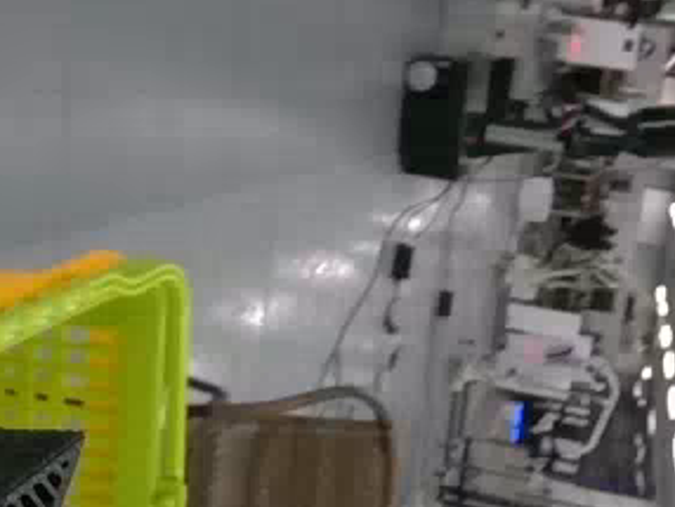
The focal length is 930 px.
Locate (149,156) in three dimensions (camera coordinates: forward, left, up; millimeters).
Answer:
(2321, 459, 241)

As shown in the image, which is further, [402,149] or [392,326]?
[392,326]

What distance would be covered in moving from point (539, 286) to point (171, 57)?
6.22 m

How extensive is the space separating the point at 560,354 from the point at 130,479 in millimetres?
7597

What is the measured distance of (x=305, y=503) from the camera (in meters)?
2.04

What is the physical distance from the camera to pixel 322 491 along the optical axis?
204.3 cm

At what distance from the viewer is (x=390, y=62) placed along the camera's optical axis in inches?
170.29

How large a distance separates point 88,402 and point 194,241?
2.17 m

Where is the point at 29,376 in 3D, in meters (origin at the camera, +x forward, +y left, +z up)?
(0.496, 0.158, -0.063)

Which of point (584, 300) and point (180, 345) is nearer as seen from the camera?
point (180, 345)

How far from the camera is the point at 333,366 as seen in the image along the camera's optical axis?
423.4cm

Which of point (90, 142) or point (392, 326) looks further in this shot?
point (392, 326)

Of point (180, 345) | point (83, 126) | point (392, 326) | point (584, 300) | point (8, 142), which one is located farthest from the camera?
point (584, 300)

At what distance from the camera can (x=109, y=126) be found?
6.952ft

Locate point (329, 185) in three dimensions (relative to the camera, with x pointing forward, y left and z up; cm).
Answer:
(372.4, 2.9, 27.7)

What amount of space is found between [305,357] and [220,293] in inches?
39.88

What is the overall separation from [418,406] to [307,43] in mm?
3648

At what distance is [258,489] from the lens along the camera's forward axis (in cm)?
203.8

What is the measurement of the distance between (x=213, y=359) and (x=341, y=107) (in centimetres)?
128.2

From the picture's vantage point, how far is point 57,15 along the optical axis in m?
1.86

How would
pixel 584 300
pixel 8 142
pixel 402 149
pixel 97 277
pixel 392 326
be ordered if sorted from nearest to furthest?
1. pixel 97 277
2. pixel 8 142
3. pixel 402 149
4. pixel 392 326
5. pixel 584 300

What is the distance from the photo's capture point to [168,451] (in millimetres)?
494

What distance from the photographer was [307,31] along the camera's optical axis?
3236mm
